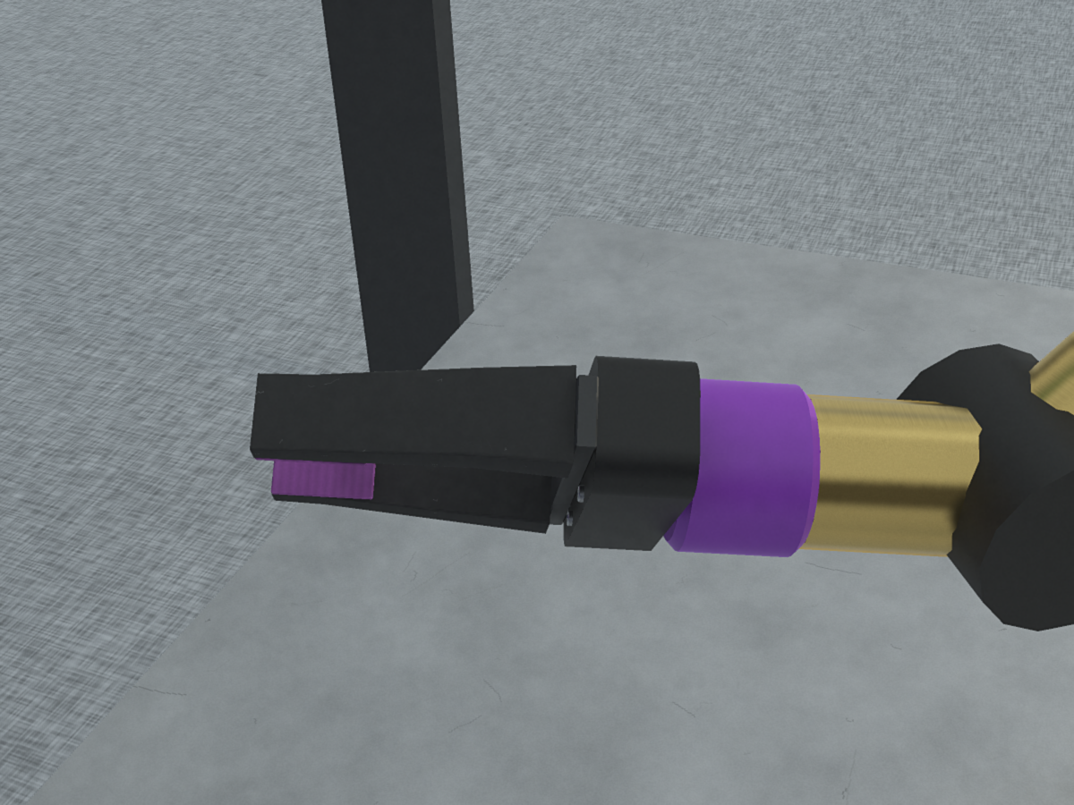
1. How do the spot at pixel [804, 118] and the spot at pixel [600, 396] compare, which is closer to the camera?
the spot at pixel [600, 396]
2. Which has the larger distance to the camera, the spot at pixel [552, 18] or the spot at pixel [476, 475]?
the spot at pixel [552, 18]
3. By what amount is the spot at pixel [47, 734] deeper than the spot at pixel [950, 576], in m?
0.82 meters
4. Is it more than 7 meters from the camera to the spot at pixel [193, 141]?
nope
